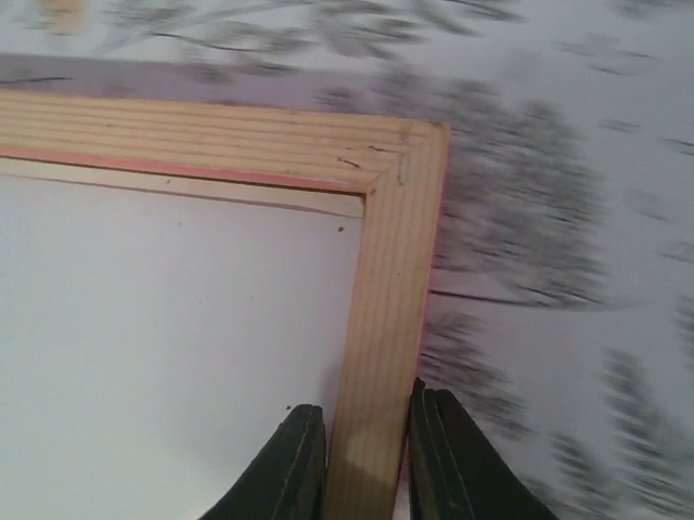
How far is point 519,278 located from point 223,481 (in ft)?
0.280

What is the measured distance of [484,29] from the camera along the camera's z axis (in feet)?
0.352

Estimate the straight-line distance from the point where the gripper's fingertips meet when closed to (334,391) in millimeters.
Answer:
15

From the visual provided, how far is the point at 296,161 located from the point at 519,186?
0.050 m

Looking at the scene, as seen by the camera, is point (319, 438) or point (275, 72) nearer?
point (319, 438)

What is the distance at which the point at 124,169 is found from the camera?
118 mm

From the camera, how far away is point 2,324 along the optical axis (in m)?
0.130

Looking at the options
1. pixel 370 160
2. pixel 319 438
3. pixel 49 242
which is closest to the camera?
pixel 319 438

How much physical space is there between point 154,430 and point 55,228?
0.061m

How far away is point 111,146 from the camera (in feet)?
0.354

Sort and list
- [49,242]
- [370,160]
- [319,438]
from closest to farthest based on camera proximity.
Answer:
1. [319,438]
2. [370,160]
3. [49,242]

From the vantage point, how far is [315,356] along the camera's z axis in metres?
0.109

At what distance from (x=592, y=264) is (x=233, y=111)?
8.5 centimetres

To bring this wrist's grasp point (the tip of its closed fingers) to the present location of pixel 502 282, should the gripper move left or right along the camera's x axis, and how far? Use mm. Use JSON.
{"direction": "right", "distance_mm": 31}

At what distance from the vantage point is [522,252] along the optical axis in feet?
0.337

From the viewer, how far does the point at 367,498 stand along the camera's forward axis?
90 millimetres

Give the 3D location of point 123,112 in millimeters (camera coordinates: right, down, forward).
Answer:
(-51, -34, 107)

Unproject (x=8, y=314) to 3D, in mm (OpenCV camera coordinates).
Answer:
(-94, 15, 130)

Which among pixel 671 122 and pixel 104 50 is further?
pixel 104 50

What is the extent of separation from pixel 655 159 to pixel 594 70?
24mm

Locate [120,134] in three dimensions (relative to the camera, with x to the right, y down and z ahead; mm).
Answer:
(-52, -29, 107)

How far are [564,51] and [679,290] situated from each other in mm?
58

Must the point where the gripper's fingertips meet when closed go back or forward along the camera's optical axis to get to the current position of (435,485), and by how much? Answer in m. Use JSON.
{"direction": "back", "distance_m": 0.035}

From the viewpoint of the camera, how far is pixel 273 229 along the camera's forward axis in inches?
4.42

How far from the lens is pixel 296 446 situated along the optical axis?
0.069 m

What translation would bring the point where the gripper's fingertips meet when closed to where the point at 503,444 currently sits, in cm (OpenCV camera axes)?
(3.1, 0.6, 0.6)

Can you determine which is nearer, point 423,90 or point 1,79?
point 423,90
